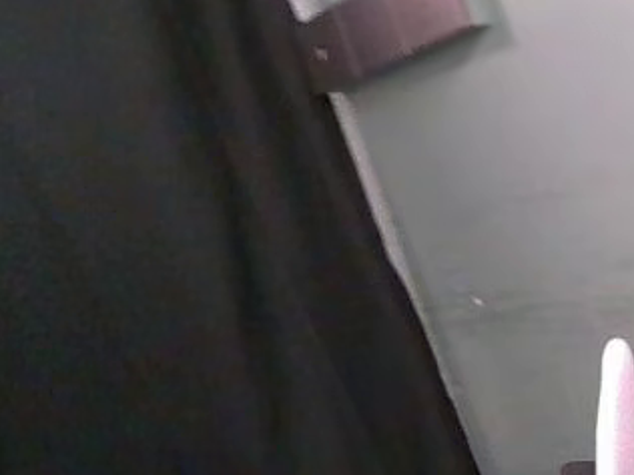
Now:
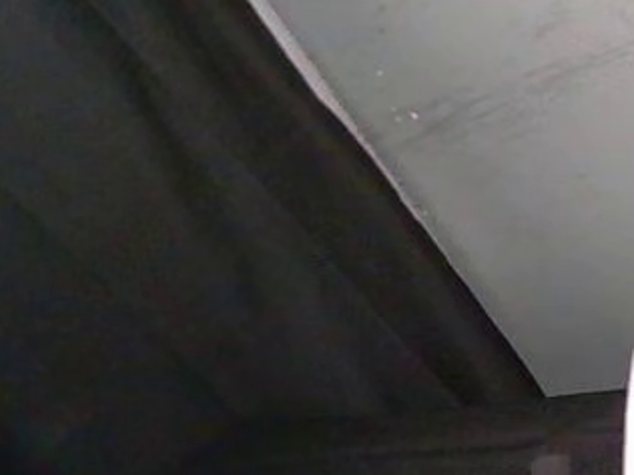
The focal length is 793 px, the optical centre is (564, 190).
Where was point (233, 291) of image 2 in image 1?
[259, 426]
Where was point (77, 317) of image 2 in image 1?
[109, 421]
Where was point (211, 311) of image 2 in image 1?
[233, 442]
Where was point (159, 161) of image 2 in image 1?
[231, 286]
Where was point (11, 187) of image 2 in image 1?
[93, 283]
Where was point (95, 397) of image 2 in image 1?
out of view
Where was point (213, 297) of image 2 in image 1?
[239, 428]
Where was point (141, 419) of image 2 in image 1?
out of view
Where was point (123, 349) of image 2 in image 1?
[140, 462]
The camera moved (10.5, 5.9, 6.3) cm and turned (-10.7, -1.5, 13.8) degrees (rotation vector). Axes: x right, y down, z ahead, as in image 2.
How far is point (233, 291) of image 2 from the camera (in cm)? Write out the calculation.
Match in image 1: (259, 426)
Lens distortion: small
Without the rotation = (259, 426) rotated by (10.7, 1.5, -13.8) degrees = (339, 331)
Disparity in x = 339 - 233 = 106 px
Pixels from centre = 339 - 564 = -225 px
Depth = (focal length * move right - pixels from centre * move ahead) / disparity = (793 * 10.5 - (-225) * 6.3) / 106 = (8326.5 - (-1417.5)) / 106 = 9744 / 106 = 91.9 cm
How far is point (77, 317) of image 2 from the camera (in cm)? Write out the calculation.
Match in image 1: (109, 421)
Lens distortion: too large to triangulate
Depth by eye: about 82.6 cm
